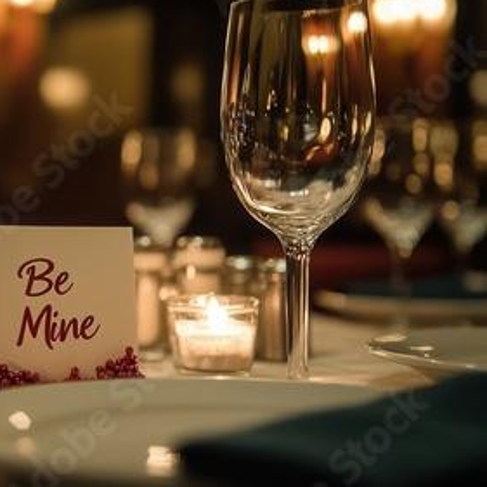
How much is the width of the glass votive holder located at (212, 331)? Use inches. Leave out the unit.
2.1

How far does the salt shaker located at (151, 298) extend at its longest? Use inches. Leave out the unit.
3.3

Give an estimate of the distance between the glass votive holder located at (212, 331) and the salt shaker located at (151, 298). Use inches. Leave out the unit.
4.1

